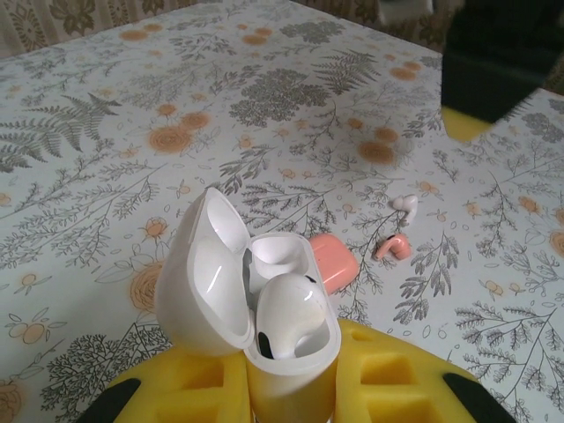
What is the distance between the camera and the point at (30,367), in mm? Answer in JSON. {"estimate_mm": 200}
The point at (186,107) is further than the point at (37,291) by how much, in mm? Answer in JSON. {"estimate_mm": 168}
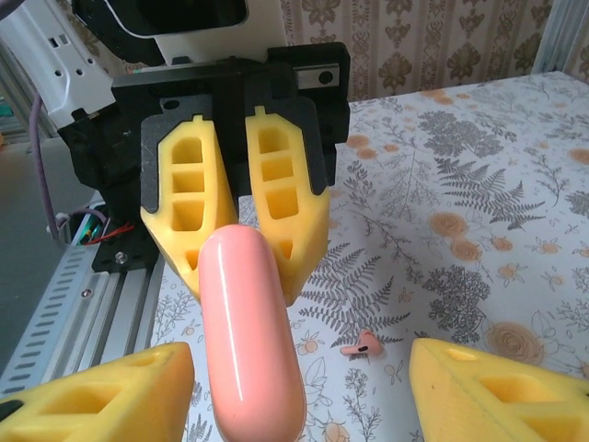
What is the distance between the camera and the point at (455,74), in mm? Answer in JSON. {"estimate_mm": 738}
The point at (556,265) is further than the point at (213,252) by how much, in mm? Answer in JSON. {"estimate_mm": 248}
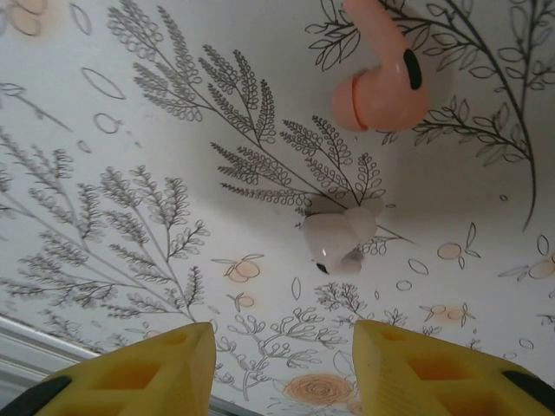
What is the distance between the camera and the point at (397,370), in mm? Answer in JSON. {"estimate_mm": 64}
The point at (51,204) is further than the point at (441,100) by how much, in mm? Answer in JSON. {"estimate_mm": 27}
